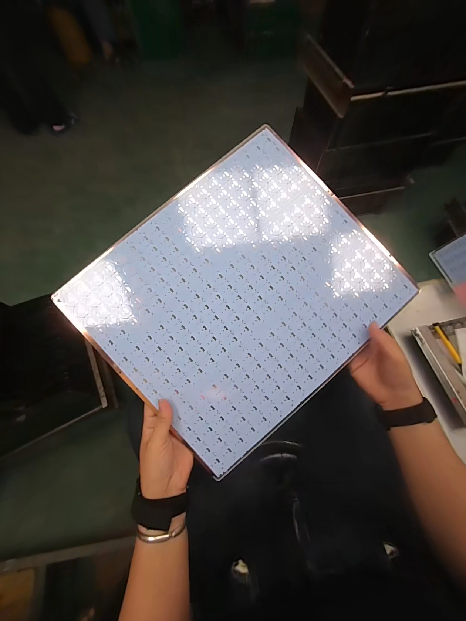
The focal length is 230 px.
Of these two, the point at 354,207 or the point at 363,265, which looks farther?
the point at 354,207

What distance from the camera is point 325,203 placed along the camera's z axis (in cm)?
34.0

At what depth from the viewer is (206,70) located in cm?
176.2

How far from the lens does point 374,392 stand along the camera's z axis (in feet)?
1.078

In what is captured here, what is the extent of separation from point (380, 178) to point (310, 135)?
1.525 feet

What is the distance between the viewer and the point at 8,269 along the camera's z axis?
4.918 ft

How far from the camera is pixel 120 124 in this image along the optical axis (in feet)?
6.169

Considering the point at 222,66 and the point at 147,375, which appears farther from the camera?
the point at 222,66

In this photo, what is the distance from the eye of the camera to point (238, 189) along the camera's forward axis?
0.335 meters

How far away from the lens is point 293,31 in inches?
53.83

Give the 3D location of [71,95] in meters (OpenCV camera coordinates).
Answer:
(-1.200, -1.601, 1.707)

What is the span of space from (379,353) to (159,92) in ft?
8.179

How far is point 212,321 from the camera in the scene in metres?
0.318

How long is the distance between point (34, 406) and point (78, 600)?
1.884 feet

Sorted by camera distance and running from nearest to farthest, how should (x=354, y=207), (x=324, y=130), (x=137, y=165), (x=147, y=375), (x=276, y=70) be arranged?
(x=147, y=375) < (x=324, y=130) < (x=354, y=207) < (x=276, y=70) < (x=137, y=165)

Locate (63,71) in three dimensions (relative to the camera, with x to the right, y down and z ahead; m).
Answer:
(-1.215, -1.707, 1.642)

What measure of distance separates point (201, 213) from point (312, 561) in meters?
0.490

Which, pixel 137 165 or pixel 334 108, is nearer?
pixel 334 108

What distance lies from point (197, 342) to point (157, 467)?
157 mm

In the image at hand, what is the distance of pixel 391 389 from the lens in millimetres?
313

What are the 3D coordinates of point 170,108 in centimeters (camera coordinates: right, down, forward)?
(-51.8, -167.5, 189.9)

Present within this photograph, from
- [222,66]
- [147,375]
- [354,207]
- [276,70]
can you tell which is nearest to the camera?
[147,375]

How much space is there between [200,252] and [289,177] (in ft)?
0.566
